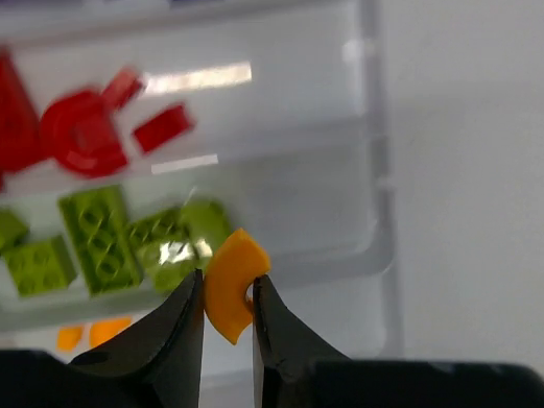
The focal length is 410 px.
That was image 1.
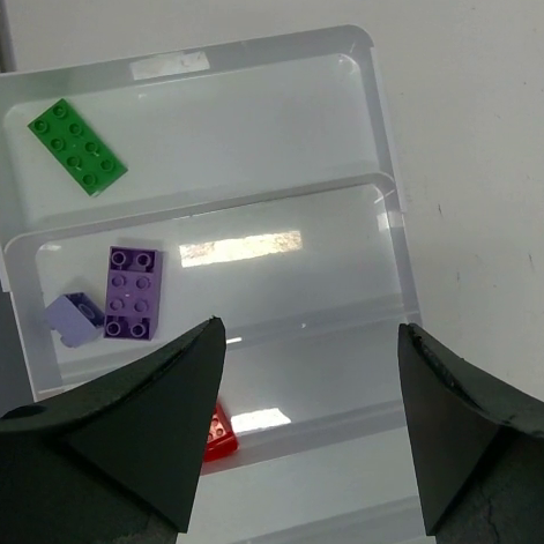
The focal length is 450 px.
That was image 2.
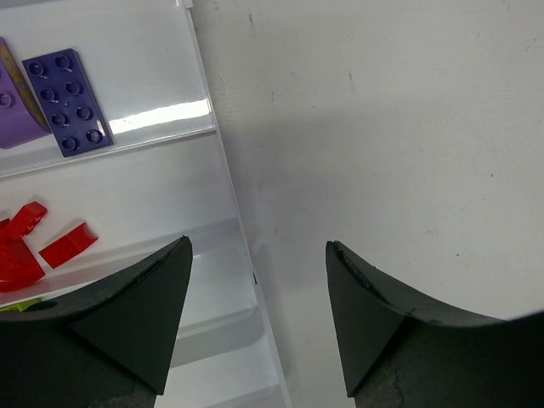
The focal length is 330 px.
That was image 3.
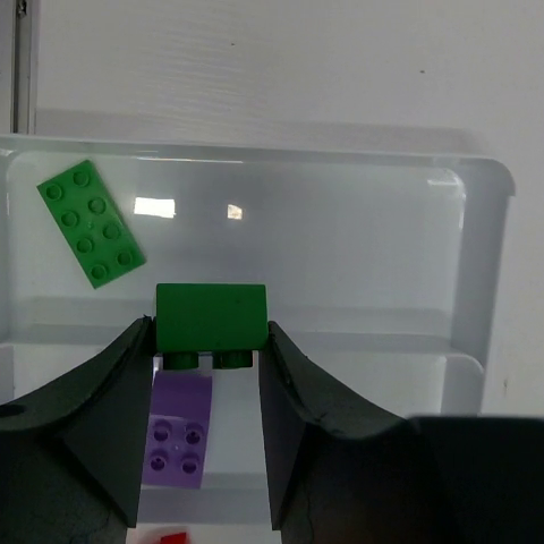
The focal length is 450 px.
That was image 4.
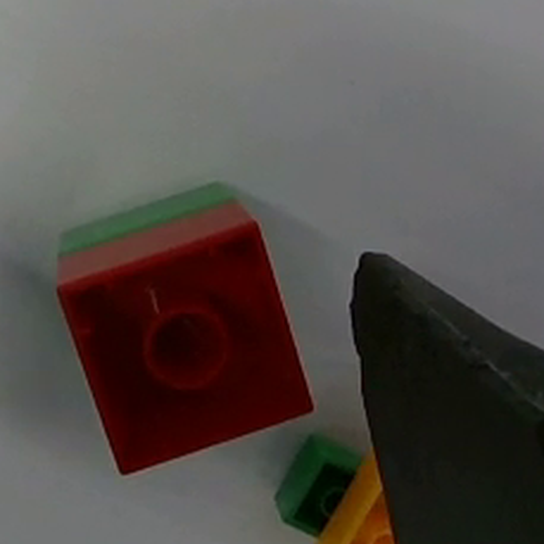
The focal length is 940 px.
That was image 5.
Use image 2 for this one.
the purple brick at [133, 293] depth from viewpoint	12.2 inches
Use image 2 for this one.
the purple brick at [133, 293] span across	1.4 inches
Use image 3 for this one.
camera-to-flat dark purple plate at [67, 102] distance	8.5 inches
